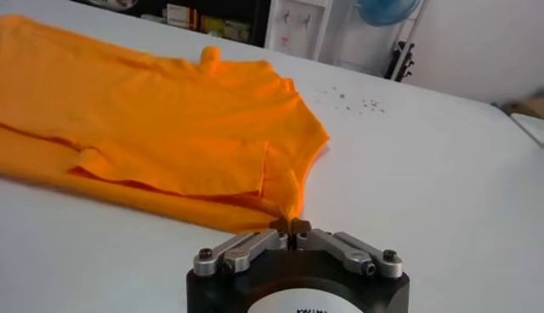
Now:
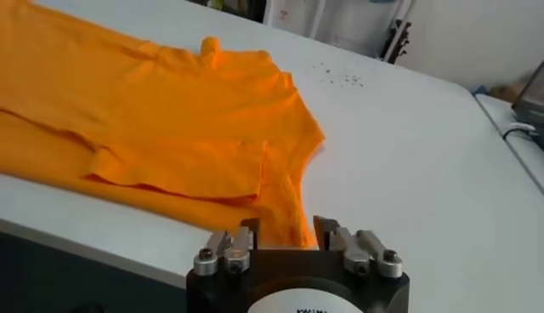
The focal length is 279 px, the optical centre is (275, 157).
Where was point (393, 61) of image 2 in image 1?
[399, 80]
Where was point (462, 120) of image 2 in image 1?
[504, 145]
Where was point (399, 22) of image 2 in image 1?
[402, 44]
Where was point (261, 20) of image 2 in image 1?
[262, 46]
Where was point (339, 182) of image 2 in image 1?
[374, 240]
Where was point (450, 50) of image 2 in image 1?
[457, 69]
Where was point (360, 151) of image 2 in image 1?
[394, 193]
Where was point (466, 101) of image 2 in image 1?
[500, 122]
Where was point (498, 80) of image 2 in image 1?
[509, 97]
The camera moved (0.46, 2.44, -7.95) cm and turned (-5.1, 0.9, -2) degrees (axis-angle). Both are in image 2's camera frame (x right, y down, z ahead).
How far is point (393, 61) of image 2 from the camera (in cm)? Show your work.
In image 1: (399, 80)
Lens distortion: small
Corrected for the turn = (399, 80) rotated by (5.1, -0.9, 2) degrees = (400, 58)
Parallax in x = 400 - 393 = 7 px, too small to triangulate
Depth ≈ 179.8 cm
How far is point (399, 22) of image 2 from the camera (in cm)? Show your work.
In image 1: (402, 44)
Lens distortion: small
Corrected for the turn = (402, 44) rotated by (5.1, -0.9, 2) degrees = (406, 20)
Parallax in x = 406 - 399 = 7 px, too small to triangulate
Depth ≈ 168.0 cm
